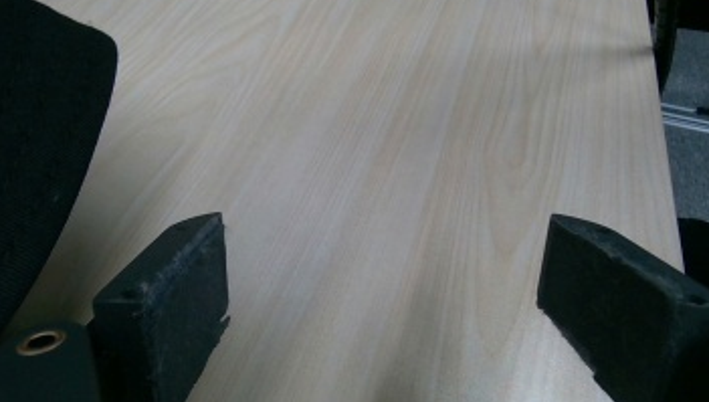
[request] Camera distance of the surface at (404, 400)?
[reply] 14 centimetres
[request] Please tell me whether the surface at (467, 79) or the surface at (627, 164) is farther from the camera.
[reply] the surface at (467, 79)
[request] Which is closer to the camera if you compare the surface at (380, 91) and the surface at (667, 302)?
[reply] the surface at (667, 302)
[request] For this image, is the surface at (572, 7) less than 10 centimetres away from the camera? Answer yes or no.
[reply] no
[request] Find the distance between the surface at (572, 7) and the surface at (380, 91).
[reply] 16 centimetres
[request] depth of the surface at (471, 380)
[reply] 15 centimetres
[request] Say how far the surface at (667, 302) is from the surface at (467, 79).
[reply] 21 centimetres
